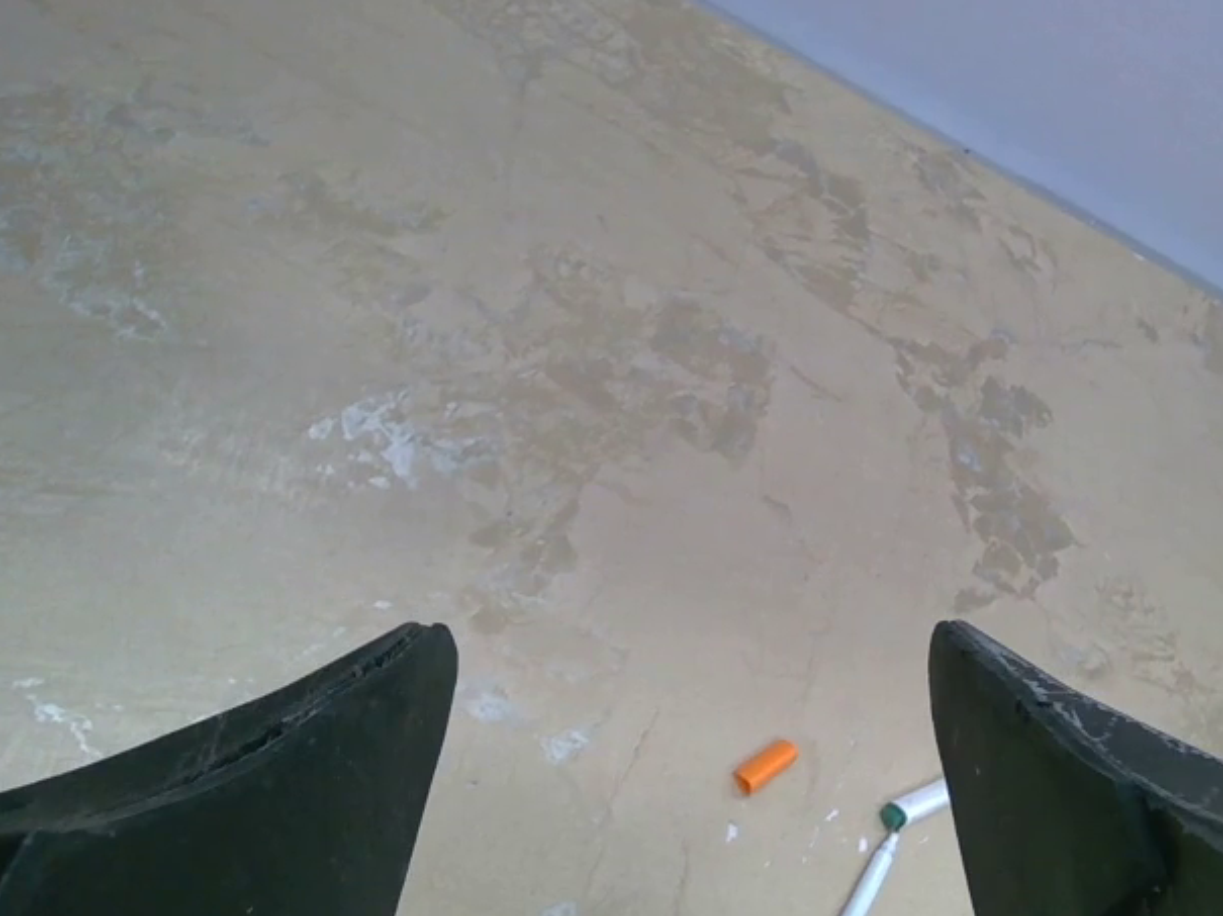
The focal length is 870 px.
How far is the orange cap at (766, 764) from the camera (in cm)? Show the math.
True size ≈ 3.3 cm
Endpoints: (738, 786), (793, 744)
Apparent size = √((793 − 738)² + (786 − 744)²) = 69 px
Distance = focal length × true size / apparent size = 870 × 3.3 / 69 = 41.6 cm
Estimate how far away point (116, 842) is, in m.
0.066
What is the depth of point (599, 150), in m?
0.475
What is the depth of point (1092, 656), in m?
0.530
